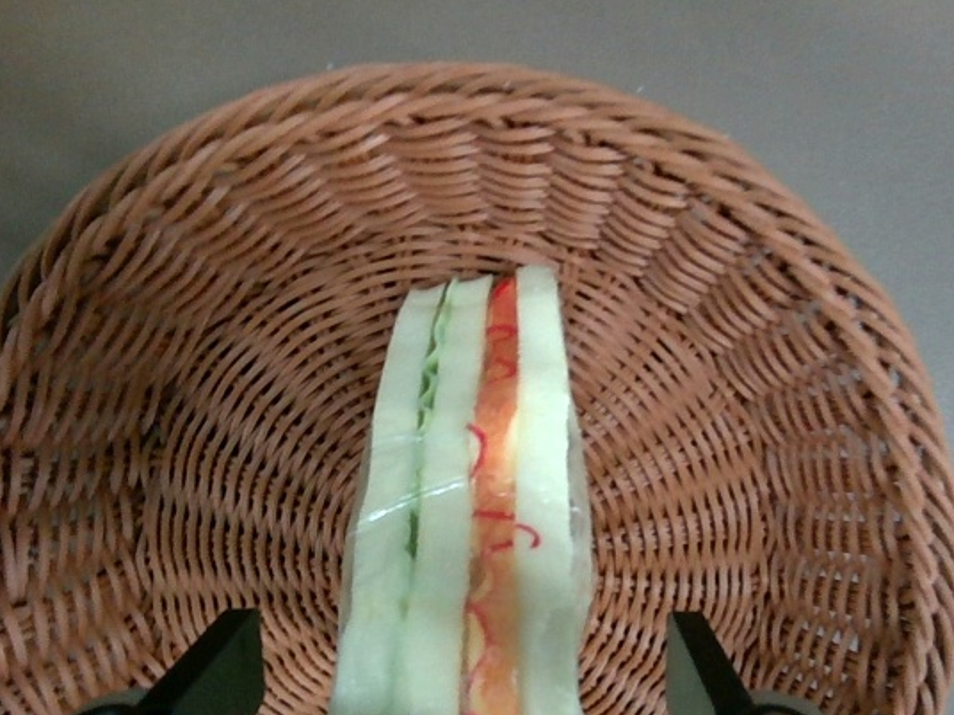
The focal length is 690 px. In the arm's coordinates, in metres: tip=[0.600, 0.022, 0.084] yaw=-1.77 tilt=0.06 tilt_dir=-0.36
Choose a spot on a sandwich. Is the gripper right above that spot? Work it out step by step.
Sandwich: pixel (472, 550)
Spot straight below the gripper: (469, 621)
Gap right in the image ≈ 0.002 m
Gap up in the image ≈ 0.021 m
Image right, in the arm's axes = (cos(yaw), sin(yaw)) = (cos(-1.77), sin(-1.77)) = (-0.198, -0.980)
Image up, in the arm's axes = (-sin(yaw), cos(yaw)) = (0.980, -0.198)
Move = gap right × image right + gap up × image up = 0.002 × (-0.198, -0.980) + 0.021 × (0.980, -0.198) = (0.020, -0.006) m
Goal = tip + move = (0.600, 0.022) + (0.020, -0.006) = (0.620, 0.016) m
Length of the move = √(0.020² + (-0.006)²) = 0.021 m
Lined up (within 0.02 m)? 0.021 ≥ 0.02, so no
